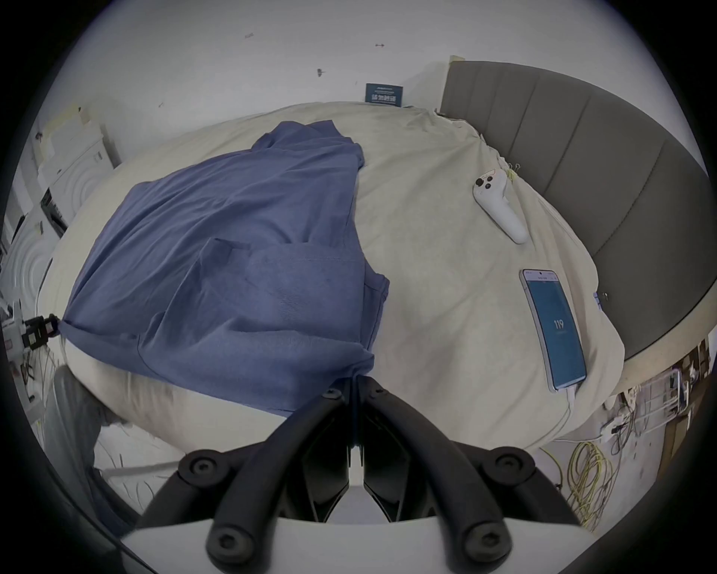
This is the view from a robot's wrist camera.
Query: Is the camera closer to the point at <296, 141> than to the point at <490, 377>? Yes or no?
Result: No
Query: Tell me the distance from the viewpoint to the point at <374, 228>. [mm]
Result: 241 millimetres
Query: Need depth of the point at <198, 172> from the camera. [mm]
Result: 313 millimetres
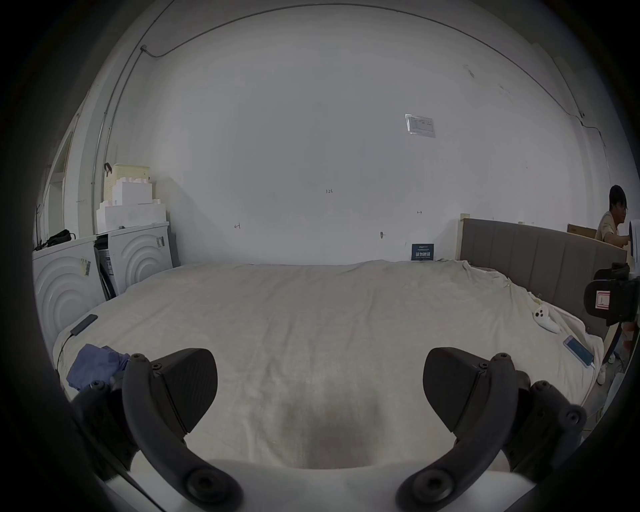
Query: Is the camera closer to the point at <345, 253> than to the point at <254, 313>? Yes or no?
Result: No
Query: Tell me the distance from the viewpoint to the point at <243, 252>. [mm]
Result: 1270 millimetres
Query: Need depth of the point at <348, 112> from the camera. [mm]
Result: 1015 millimetres
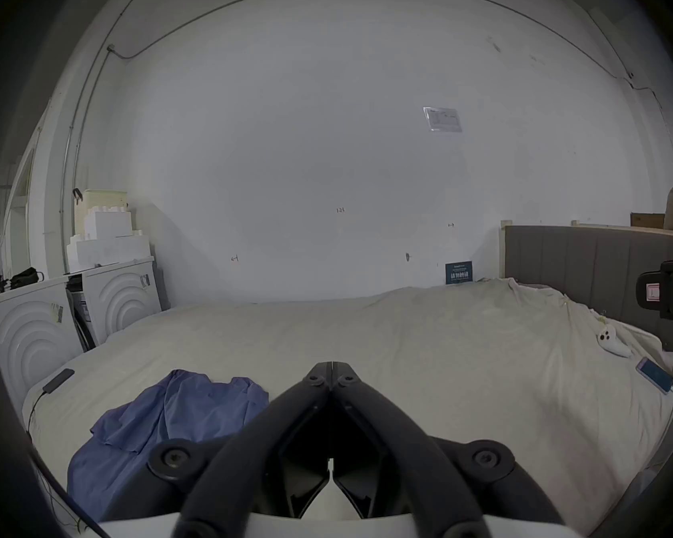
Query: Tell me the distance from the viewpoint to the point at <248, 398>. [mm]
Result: 367 millimetres
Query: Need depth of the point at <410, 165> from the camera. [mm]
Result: 1112 millimetres
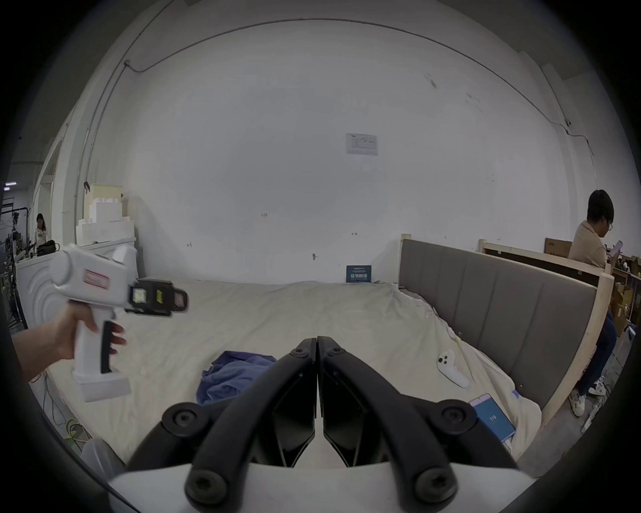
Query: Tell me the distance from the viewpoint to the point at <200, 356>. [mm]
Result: 457 millimetres
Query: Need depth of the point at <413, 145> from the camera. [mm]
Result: 1150 millimetres
